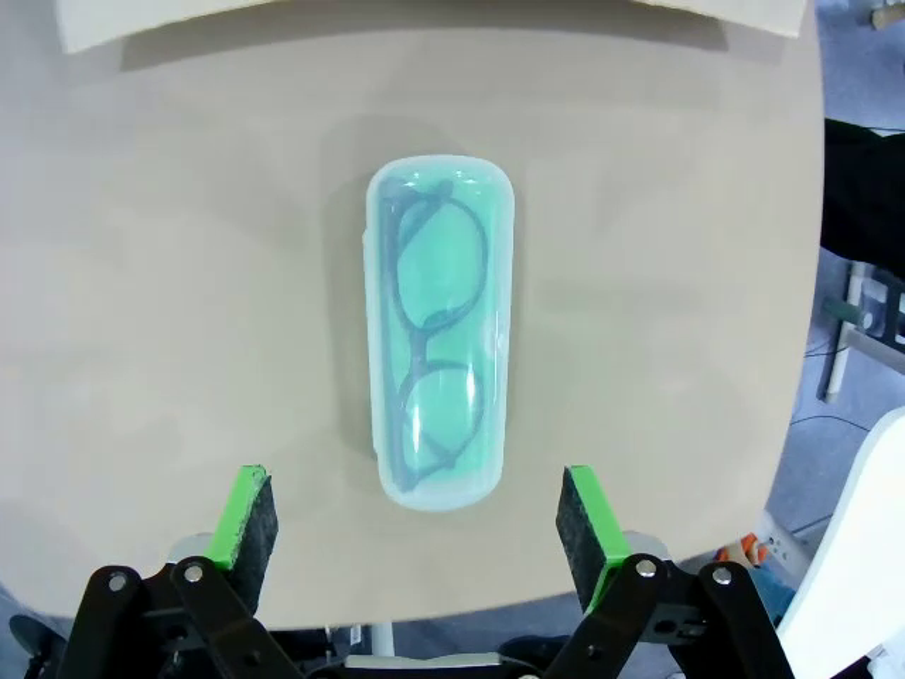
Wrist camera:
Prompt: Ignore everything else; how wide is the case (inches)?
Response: 2.6 inches.

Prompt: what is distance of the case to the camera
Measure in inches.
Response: 8.9 inches.

